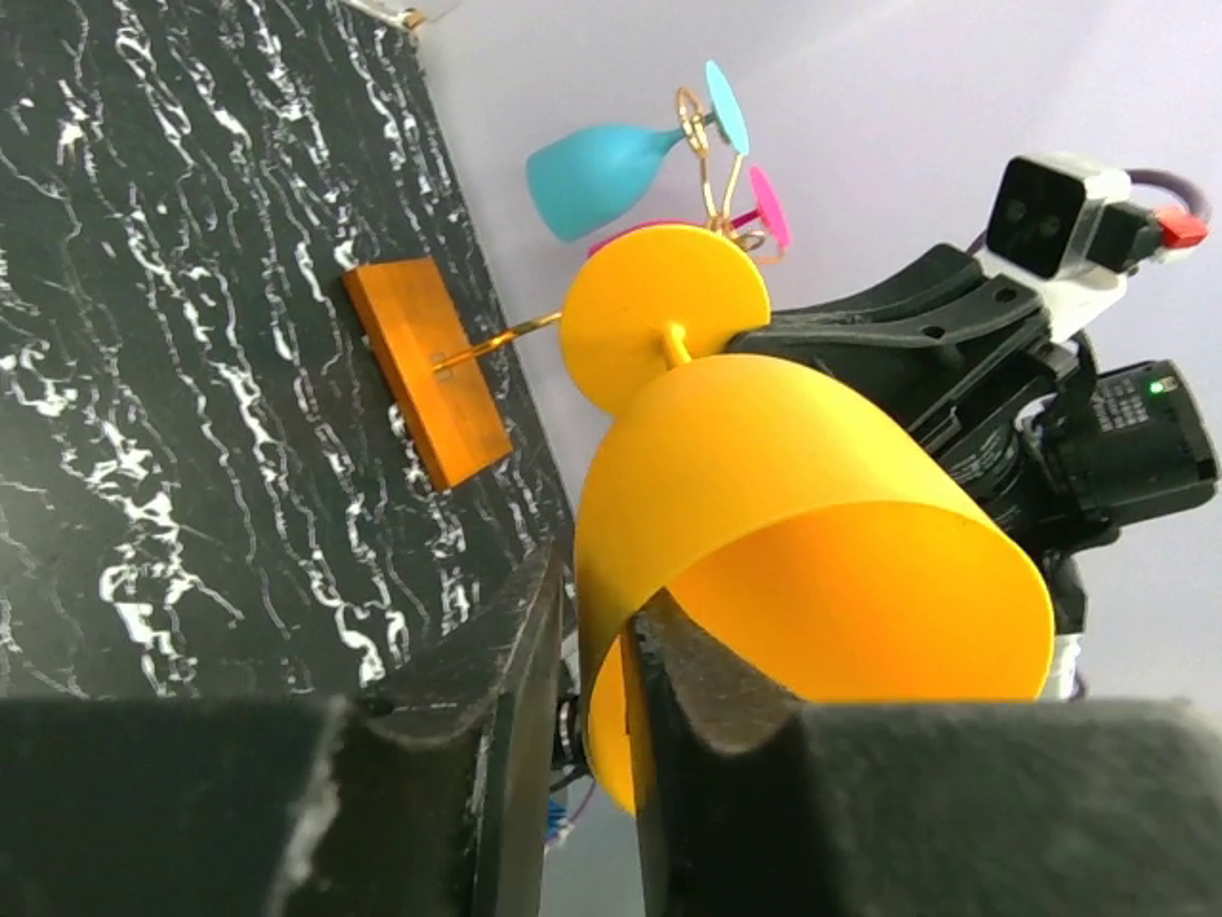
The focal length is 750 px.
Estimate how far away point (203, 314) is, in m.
0.526
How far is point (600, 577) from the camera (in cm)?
13.5
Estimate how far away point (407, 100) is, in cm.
82.7
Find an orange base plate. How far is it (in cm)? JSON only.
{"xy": [405, 306], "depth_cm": 69.3}
